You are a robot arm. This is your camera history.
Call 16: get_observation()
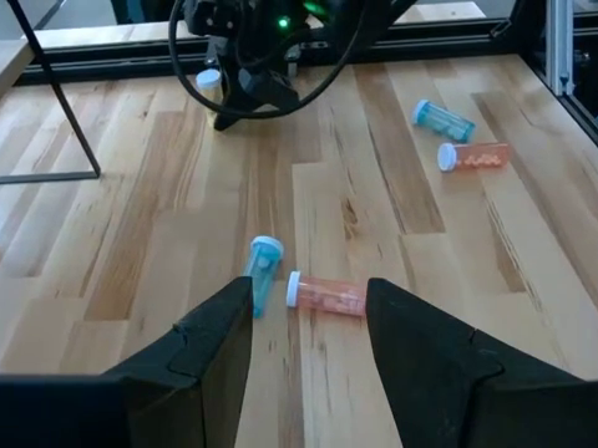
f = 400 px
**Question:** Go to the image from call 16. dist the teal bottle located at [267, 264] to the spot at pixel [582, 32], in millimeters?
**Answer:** 536 millimetres

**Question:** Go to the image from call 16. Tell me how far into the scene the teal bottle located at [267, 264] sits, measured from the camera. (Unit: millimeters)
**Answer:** 324 millimetres

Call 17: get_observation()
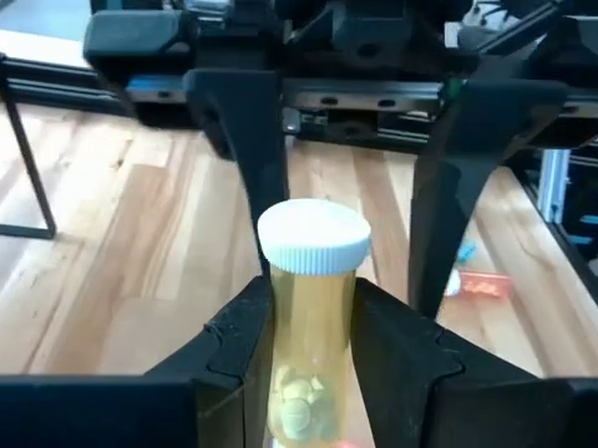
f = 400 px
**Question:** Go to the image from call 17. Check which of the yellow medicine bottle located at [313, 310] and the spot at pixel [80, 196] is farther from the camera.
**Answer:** the spot at pixel [80, 196]

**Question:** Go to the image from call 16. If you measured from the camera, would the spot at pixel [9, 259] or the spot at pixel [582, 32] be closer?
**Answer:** the spot at pixel [9, 259]

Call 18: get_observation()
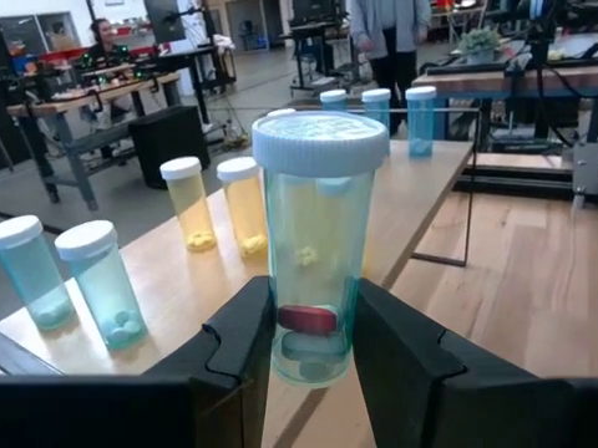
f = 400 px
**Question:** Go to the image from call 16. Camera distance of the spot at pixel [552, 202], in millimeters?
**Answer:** 376 millimetres

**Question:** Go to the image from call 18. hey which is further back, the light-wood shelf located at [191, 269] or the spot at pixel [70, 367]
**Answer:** the light-wood shelf located at [191, 269]

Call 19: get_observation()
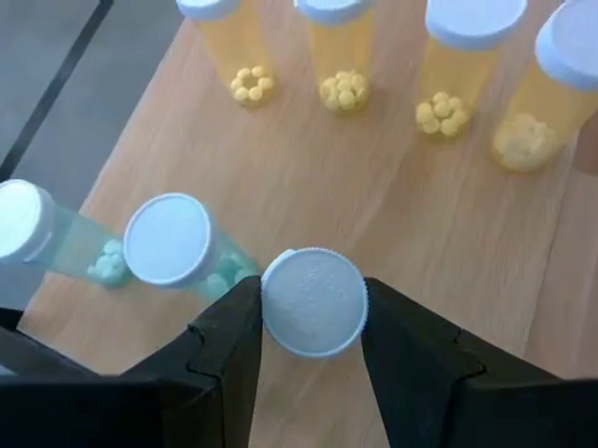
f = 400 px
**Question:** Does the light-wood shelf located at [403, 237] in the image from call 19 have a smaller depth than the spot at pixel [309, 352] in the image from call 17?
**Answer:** no

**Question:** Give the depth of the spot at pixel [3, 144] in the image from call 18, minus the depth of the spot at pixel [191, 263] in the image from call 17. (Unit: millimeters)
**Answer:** 3384 millimetres

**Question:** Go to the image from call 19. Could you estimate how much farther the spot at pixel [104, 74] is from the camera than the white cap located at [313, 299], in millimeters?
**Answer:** 1428 millimetres

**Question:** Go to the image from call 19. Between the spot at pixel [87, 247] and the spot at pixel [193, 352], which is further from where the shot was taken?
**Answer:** the spot at pixel [87, 247]

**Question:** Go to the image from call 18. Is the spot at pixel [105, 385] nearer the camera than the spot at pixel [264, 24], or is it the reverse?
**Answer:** the spot at pixel [105, 385]

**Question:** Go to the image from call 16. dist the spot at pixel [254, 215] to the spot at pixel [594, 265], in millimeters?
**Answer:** 284 millimetres

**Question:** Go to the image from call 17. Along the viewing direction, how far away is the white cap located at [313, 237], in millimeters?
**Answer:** 86 millimetres

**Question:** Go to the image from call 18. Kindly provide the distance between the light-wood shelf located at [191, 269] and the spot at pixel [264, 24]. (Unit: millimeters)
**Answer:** 5789 millimetres

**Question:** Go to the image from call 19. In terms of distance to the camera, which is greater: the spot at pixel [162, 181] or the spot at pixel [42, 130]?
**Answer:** the spot at pixel [42, 130]

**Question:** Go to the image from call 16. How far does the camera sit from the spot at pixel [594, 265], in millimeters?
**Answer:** 329 millimetres

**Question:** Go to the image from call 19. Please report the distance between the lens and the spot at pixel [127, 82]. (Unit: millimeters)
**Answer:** 1491 millimetres

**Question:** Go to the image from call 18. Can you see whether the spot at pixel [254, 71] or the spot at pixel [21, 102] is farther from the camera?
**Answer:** the spot at pixel [254, 71]

